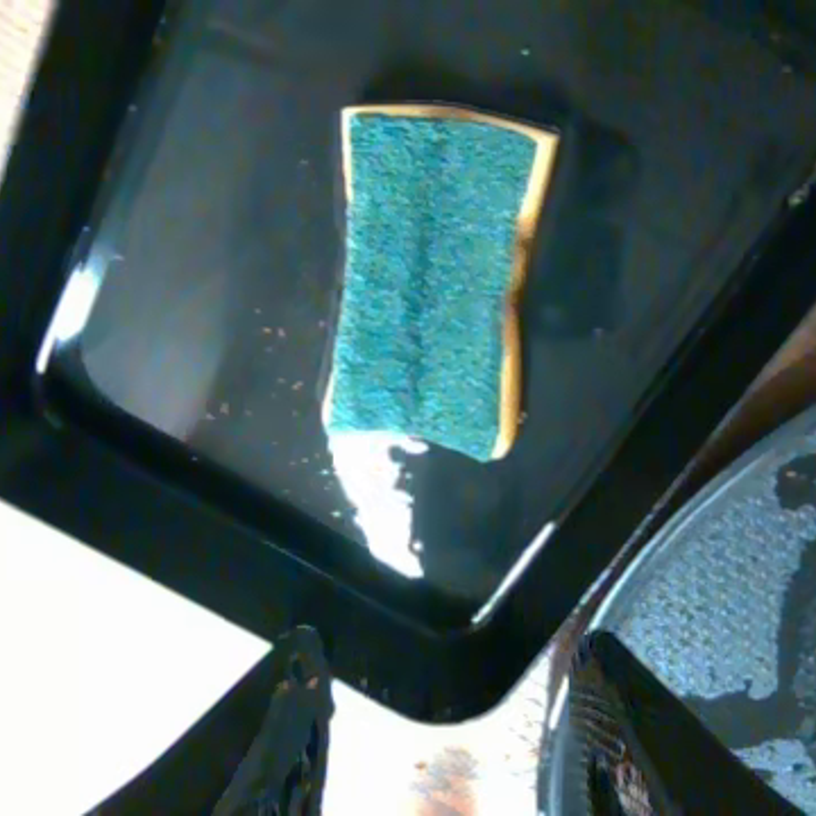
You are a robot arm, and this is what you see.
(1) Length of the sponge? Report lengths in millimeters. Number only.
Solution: 89
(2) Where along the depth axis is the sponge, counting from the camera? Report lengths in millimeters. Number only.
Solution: 187
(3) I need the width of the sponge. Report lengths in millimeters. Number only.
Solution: 48
